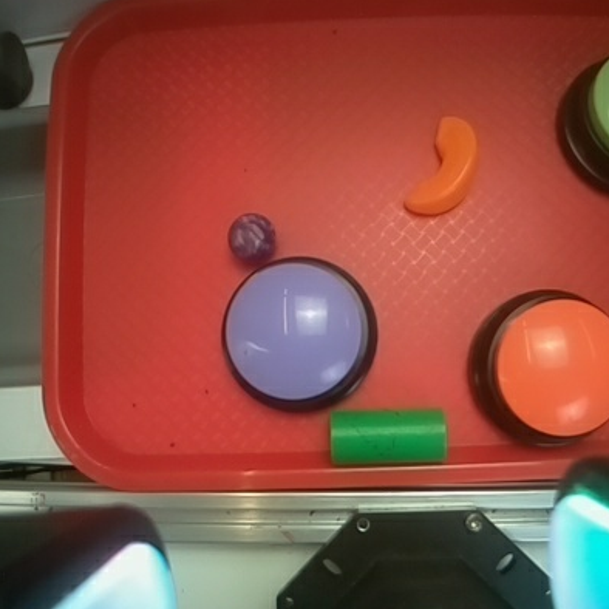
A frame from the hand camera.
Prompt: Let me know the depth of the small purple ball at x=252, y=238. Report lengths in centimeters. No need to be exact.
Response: Roughly 28 cm from the viewpoint.

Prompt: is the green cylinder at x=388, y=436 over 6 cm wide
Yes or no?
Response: No

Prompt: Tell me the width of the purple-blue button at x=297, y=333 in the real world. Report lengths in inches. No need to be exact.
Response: Looks like 3 in.

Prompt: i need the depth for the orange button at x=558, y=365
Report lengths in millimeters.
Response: Depth: 265 mm.

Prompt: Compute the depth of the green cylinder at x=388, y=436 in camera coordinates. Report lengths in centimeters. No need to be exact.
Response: It's roughly 27 cm from the lens.

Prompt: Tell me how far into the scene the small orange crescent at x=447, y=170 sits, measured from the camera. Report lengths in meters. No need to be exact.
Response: Roughly 0.29 m.

